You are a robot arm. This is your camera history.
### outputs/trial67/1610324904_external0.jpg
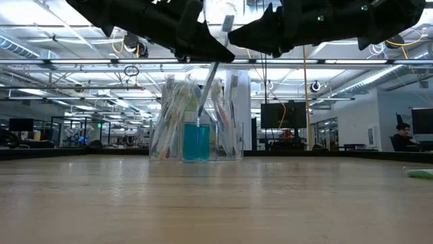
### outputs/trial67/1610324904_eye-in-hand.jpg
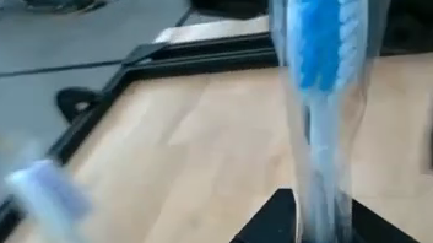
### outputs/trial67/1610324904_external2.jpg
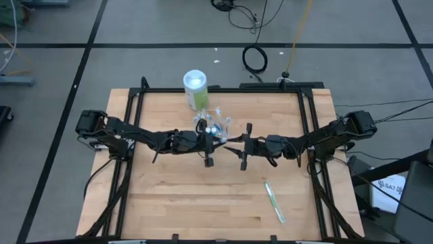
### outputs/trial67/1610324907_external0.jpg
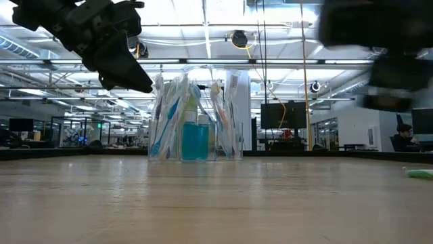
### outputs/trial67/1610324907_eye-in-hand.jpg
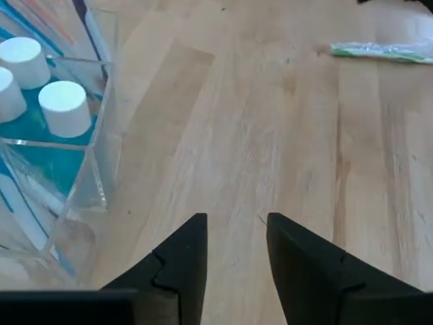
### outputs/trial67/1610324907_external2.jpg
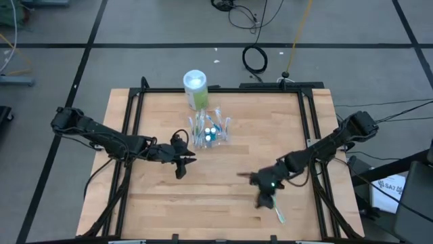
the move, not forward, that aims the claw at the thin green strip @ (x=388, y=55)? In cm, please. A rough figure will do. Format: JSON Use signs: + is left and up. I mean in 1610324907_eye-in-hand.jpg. {"left_cm": -21, "up_cm": 5}
